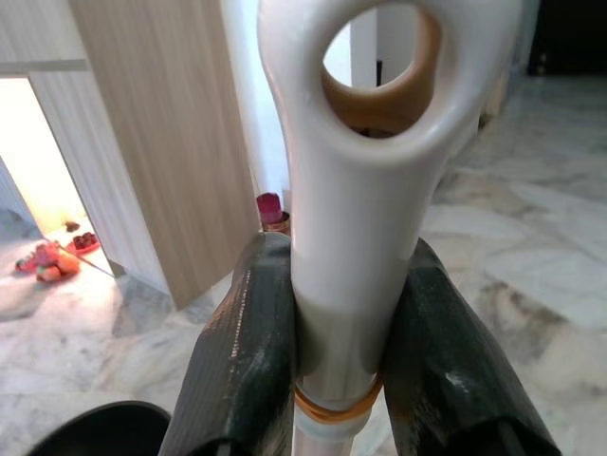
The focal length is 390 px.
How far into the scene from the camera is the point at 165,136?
3.525 feet

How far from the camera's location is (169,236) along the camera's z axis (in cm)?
116.4

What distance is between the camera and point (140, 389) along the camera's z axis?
1.006 meters

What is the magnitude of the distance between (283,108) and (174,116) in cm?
112.8

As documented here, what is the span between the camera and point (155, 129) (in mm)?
1046

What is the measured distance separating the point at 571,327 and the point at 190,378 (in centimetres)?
127.7

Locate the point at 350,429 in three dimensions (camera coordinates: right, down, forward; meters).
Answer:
(0.011, 0.052, 0.099)

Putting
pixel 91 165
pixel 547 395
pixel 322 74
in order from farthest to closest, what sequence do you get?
pixel 91 165
pixel 547 395
pixel 322 74

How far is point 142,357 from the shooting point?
3.600 ft

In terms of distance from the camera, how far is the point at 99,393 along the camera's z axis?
39.56 inches

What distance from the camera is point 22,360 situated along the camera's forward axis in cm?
112.4

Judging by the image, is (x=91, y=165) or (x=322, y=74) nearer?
(x=322, y=74)

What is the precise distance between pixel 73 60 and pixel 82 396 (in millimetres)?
846

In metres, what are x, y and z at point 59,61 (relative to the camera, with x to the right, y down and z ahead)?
(-0.630, -0.420, 0.978)

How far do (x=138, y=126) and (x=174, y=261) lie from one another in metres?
0.416

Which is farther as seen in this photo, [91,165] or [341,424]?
[91,165]

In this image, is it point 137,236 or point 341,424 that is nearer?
point 341,424

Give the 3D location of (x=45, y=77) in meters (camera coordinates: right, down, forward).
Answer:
(-0.722, -0.411, 1.061)

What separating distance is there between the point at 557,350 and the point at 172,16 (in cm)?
132.3

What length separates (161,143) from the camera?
107.2 cm

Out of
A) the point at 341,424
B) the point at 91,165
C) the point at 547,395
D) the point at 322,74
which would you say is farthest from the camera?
the point at 91,165

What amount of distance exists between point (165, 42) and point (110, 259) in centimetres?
80.4

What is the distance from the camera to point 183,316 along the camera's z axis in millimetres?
1229
